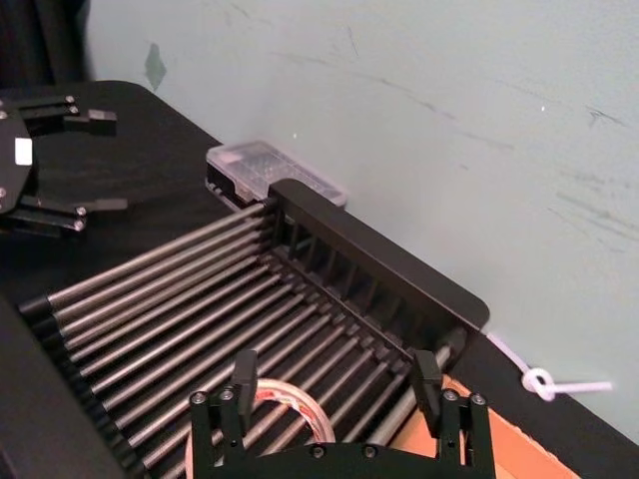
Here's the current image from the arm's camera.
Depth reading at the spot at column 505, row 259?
0.344 m or so.
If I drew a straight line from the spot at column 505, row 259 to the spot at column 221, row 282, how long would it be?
0.258 m or so.
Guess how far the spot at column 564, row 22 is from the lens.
Its depth is about 0.257 m.
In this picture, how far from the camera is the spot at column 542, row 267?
0.323 m or so.
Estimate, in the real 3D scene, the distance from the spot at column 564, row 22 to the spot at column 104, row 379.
Roughly 0.393 m in a straight line.
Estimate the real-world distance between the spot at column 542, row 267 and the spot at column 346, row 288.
Just about 0.164 m.
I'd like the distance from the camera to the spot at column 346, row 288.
About 0.351 m from the camera.
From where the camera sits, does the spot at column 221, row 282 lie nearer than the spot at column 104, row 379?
No
